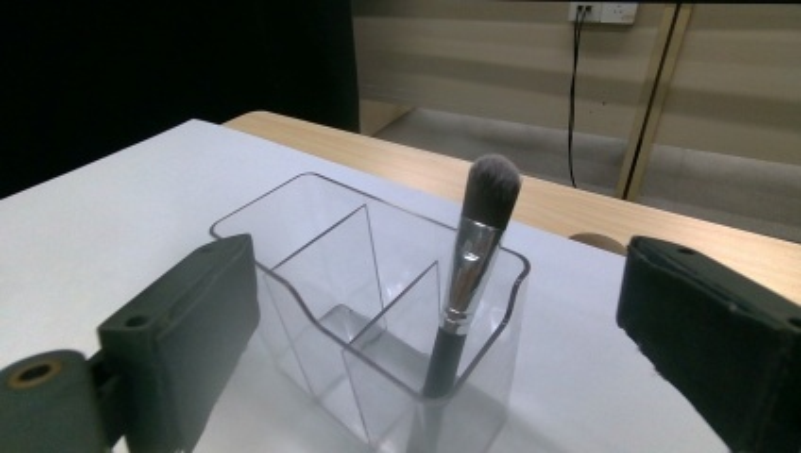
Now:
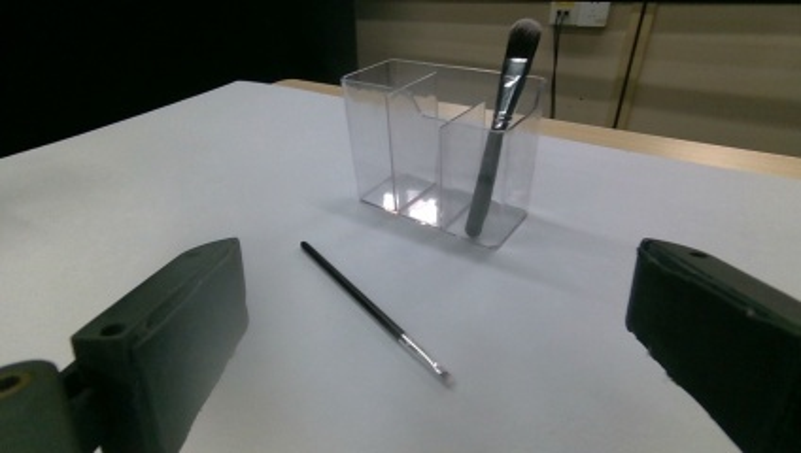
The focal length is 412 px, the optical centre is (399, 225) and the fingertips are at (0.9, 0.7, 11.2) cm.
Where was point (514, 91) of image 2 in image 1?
[476, 279]
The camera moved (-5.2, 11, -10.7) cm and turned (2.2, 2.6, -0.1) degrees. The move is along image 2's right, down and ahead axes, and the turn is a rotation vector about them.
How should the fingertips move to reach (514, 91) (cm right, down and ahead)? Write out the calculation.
Match in image 1: (476, 279)
Lens distortion: small
With the camera's turn undone = (476, 279) rotated by (-2.2, -2.6, 0.1) degrees = (457, 295)
Shift in y = 295 - 91 = 204 px
Pixels from centre = 295 - 225 = 70 px
Depth = (focal length × move down - pixels from centre × move ahead) / shift = (412 × 11 - 70 × (-10.7)) / 204 = (4532 - (-749)) / 204 = 5281 / 204 = 25.9 cm
Right of the camera = (x - centre x) × depth / focal length = (514 - 399) × 25.9 / 412 = 7.2 cm
Down from the camera = (y - centre y) × depth / focal length = (91 - 225) × 25.9 / 412 = -8.4 cm
Offset = (right, down, depth) - fingertips = (7.2, -8.4, 25.9) - (0.9, 0.7, 11.2) = (6.3, -9.1, 14.7) cm
Between the fingers? no
